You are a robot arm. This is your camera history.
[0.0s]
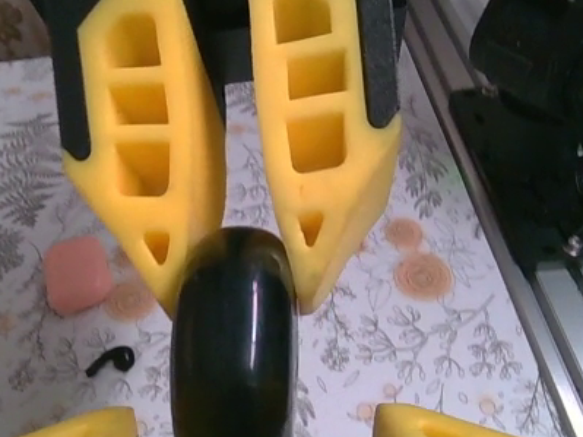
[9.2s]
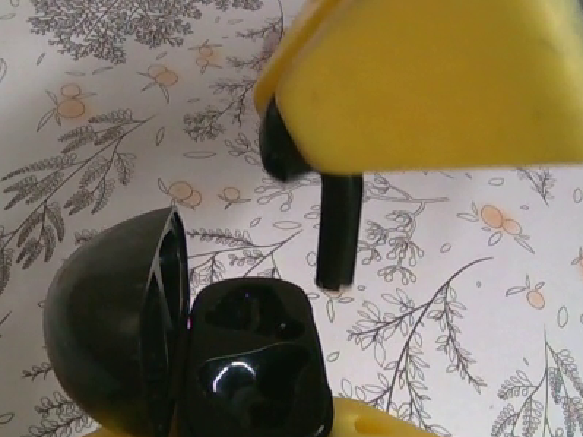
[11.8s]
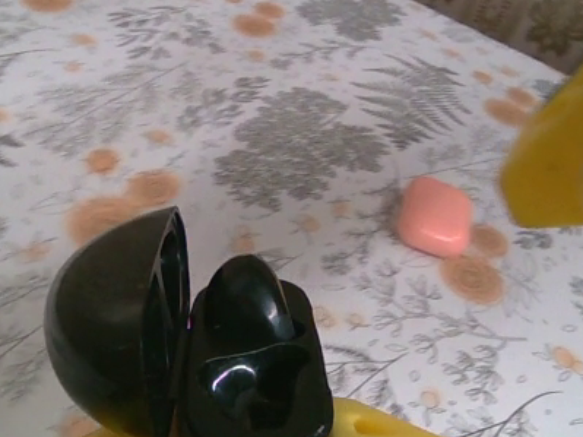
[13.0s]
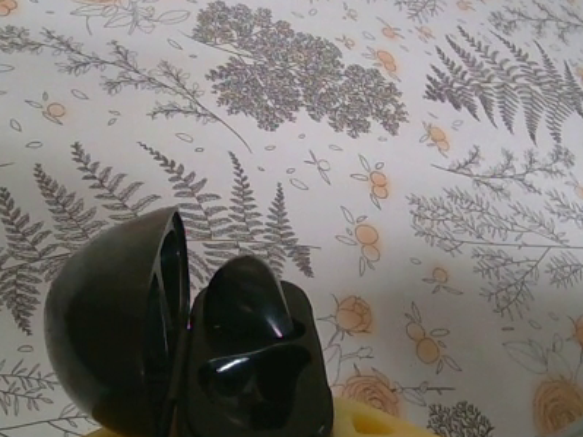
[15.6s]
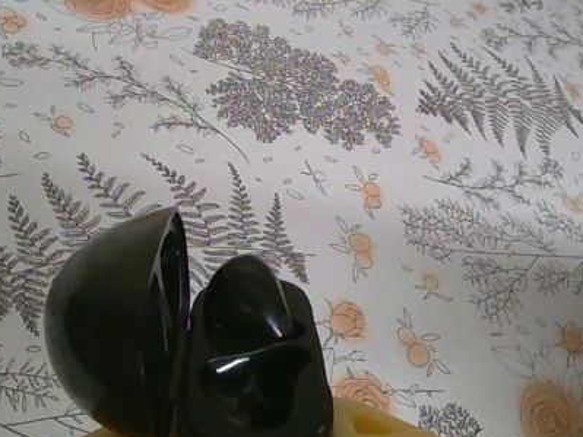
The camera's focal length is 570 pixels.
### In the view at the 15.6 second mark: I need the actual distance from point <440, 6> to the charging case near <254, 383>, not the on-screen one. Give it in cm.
42.9 centimeters

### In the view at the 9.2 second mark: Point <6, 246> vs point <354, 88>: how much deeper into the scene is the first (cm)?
11.4 centimeters

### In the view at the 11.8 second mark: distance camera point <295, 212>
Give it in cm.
36.2 centimeters

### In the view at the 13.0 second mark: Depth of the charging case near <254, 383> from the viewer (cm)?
7.8 centimeters

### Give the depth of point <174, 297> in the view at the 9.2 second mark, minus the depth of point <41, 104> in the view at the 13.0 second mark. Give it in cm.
-15.8 centimeters

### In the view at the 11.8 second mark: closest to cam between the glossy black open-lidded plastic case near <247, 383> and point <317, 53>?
the glossy black open-lidded plastic case near <247, 383>

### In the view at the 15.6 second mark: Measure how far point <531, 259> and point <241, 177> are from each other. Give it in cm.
17.9 centimeters

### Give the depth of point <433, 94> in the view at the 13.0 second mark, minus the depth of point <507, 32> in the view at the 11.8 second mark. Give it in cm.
-31.4 centimeters

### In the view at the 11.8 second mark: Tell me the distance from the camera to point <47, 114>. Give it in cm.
37.1 centimeters

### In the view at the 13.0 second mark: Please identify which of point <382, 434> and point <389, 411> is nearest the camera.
point <382, 434>

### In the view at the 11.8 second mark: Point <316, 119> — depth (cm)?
44.0 centimeters

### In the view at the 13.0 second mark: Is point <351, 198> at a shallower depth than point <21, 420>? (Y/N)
N

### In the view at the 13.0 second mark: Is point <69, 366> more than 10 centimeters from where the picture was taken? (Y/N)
N

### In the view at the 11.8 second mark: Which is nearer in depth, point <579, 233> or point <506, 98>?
point <579, 233>

